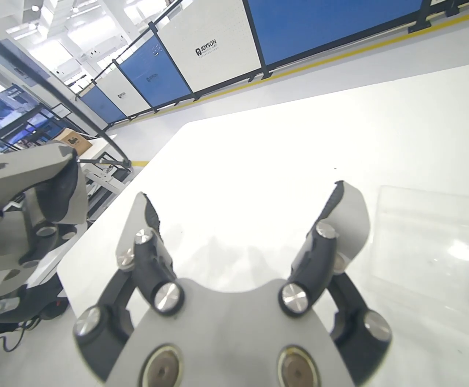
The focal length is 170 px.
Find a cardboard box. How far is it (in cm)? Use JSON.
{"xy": [67, 136], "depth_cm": 123.5}
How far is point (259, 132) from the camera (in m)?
0.385
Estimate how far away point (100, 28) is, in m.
3.830
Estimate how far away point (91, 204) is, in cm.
187.0
